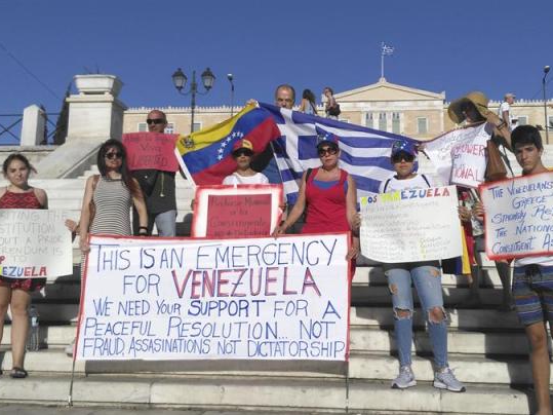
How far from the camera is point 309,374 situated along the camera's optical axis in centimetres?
452

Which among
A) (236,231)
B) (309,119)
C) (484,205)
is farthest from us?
(309,119)

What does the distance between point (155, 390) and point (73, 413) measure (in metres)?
0.61

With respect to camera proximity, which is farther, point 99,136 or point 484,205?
point 99,136

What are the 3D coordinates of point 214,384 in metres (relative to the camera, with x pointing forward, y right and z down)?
(4.32, -0.48, 1.38)

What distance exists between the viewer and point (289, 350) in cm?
436

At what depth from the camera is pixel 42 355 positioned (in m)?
4.88

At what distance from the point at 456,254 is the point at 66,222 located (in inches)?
131

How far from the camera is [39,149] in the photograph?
41.2 feet

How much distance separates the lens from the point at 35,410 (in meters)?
4.27

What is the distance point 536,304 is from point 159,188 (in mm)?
3689

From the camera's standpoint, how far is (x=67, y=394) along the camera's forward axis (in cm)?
441

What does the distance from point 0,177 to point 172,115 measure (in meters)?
56.1

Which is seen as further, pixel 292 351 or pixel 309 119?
pixel 309 119

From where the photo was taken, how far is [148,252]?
4.75 m

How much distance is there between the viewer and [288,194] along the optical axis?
259 inches

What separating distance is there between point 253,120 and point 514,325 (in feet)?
11.8

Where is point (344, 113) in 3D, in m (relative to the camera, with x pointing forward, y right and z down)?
(65.06, 7.97, -11.04)

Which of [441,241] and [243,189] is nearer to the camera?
[441,241]

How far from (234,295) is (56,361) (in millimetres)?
1697

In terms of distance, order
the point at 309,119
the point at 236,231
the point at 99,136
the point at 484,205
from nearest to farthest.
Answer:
1. the point at 484,205
2. the point at 236,231
3. the point at 309,119
4. the point at 99,136

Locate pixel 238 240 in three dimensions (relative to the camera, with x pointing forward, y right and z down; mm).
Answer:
(4694, -321, 282)

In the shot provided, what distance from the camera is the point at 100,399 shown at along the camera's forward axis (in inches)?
172
